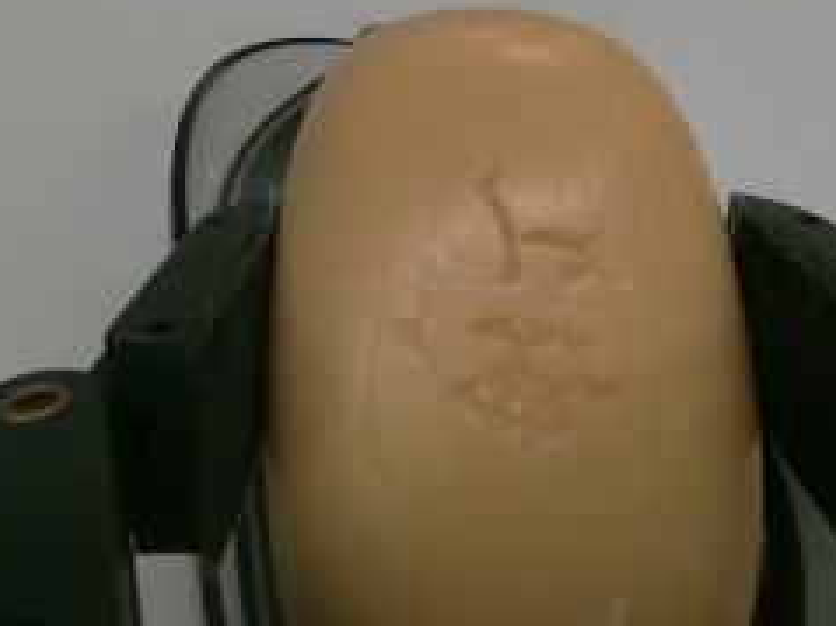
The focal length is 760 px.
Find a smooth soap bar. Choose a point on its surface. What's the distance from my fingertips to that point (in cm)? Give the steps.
Where the fingertips would meet: at (488, 257), depth: about 11.4 cm
Smooth soap bar: at (512, 417), depth: about 7.5 cm
Forward = object depth - fingertip depth = 7.5 - 11.4 = -3.9 cm
Right of the fingertips: about -0.1 cm
Down from the fingertips: about 1.3 cm
Distance = sqrt(forward^2 + right^2 + down^2) = sqrt((-3.9)^2 + (-0.1)^2 + 1.3^2) = 4.1 cm
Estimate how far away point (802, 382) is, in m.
0.080
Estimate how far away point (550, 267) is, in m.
0.081
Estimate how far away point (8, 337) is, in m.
0.163
